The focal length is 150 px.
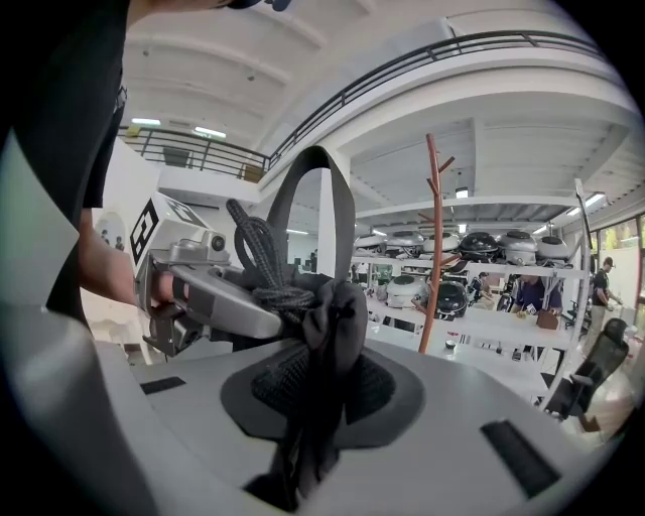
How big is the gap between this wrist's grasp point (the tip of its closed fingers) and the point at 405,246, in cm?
137.6

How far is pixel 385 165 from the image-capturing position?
7.334ft

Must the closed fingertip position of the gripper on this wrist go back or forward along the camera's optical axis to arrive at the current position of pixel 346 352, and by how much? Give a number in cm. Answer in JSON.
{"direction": "back", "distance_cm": 2.8}

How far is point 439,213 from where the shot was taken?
0.57 m

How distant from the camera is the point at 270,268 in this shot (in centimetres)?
10.6

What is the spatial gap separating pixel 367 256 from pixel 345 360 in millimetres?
1537

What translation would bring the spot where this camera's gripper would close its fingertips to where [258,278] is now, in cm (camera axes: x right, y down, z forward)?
(-4.1, -3.9, 0.3)

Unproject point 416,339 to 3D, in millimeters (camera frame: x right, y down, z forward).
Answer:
(1095, 922, 1512)

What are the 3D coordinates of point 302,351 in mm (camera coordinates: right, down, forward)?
(-12, 54, 83)

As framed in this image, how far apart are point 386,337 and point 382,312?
0.76 m

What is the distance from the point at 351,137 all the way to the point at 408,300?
181.5cm

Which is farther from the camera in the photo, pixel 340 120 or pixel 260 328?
pixel 340 120

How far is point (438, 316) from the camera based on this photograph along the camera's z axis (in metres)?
1.00

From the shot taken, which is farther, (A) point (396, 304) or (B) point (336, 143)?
(B) point (336, 143)

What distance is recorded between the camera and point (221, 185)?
10.104ft

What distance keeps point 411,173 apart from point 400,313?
251.5 cm

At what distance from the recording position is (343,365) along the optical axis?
3.11 inches

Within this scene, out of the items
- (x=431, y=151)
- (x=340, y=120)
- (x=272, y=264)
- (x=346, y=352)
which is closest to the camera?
(x=346, y=352)

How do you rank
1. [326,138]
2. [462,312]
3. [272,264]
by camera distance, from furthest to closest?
[326,138], [462,312], [272,264]

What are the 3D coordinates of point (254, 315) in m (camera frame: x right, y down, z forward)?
(-0.048, 0.039, 0.098)

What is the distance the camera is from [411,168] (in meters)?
2.18

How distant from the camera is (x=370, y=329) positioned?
6.921ft

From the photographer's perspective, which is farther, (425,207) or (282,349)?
(425,207)

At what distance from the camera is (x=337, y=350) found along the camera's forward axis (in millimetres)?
81

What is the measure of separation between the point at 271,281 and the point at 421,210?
4.640 feet

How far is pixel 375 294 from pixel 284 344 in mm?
1740

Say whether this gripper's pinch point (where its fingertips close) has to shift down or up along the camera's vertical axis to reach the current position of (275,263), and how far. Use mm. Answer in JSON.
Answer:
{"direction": "up", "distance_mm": 51}
